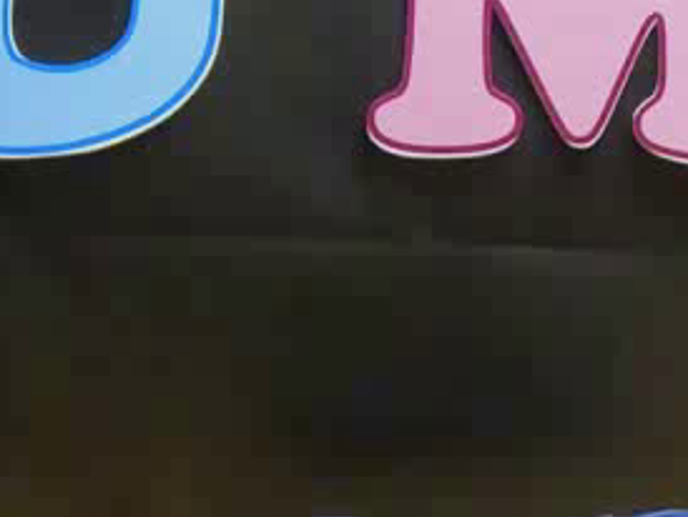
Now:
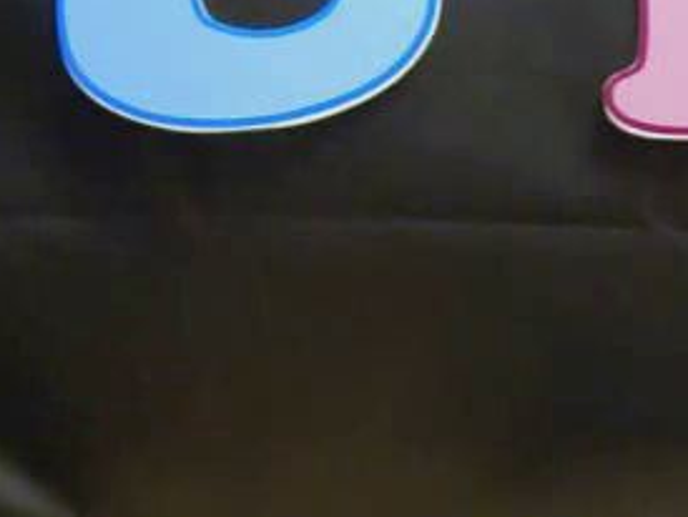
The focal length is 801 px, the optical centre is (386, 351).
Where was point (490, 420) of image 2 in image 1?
[271, 418]
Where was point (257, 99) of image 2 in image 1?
[55, 128]
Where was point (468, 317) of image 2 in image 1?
[245, 324]
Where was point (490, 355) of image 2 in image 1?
[268, 358]
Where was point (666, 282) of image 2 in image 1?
[432, 291]
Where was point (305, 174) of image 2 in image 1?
[105, 193]
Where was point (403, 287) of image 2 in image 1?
[186, 296]
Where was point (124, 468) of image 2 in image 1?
out of view
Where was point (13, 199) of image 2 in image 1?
out of view
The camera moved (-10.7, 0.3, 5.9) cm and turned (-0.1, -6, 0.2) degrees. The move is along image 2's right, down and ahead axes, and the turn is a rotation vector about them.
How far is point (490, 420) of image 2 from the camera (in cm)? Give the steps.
Same point in image 1: (271, 418)
Lens distortion: too large to triangulate
Estimated depth ≈ 61.7 cm
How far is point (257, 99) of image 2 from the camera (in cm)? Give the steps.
Same point in image 1: (55, 128)
Lens distortion: too large to triangulate
Estimated depth ≈ 54.3 cm
